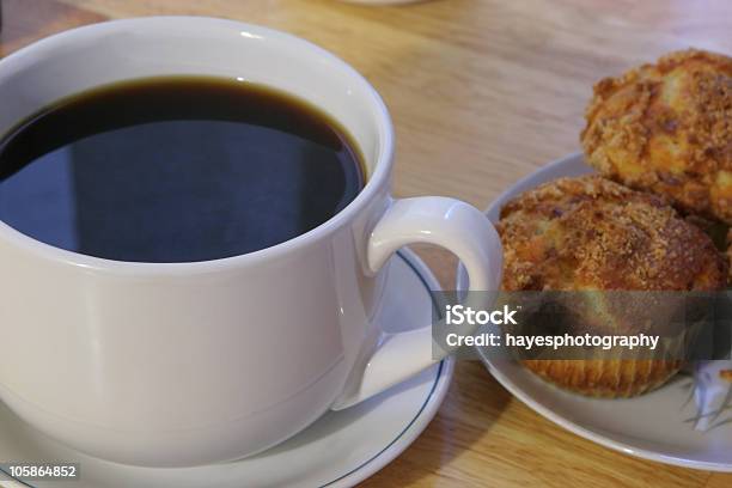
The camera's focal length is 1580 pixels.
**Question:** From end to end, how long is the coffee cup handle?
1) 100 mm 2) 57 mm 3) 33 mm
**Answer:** 2

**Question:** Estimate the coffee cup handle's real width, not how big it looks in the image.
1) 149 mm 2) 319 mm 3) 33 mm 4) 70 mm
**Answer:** 3

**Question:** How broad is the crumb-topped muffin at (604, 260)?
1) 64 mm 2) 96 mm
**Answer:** 1

